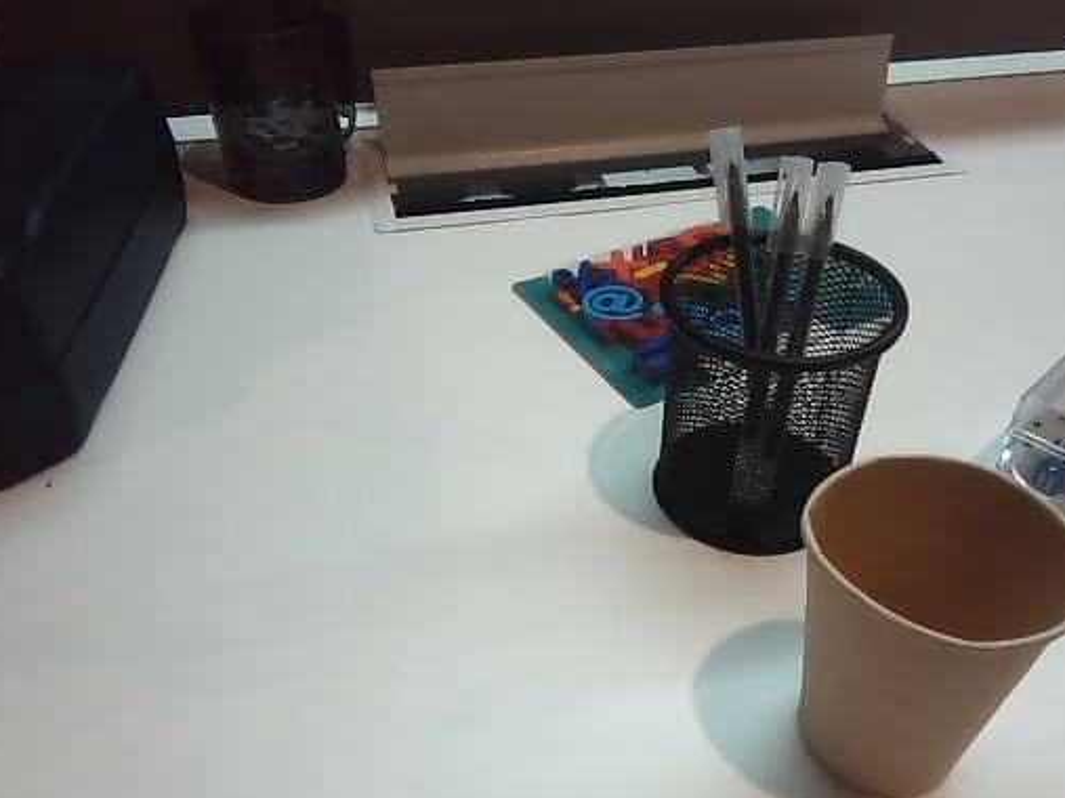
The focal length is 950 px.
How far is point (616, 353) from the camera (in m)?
0.483
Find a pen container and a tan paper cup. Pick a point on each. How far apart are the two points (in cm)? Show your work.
Pen container: at (763, 425), depth ≈ 34.5 cm
Tan paper cup: at (944, 572), depth ≈ 31.0 cm
Offset in the image plane ≈ 7.3 cm
Depth offset = 34.5 − 31.0 = 3.5 cm
Total distance = √(offset in the image plane² + depth offset²) = √(7.3² + 3.5²) = 8.1 cm
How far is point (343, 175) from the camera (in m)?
0.624
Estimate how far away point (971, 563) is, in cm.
30.3
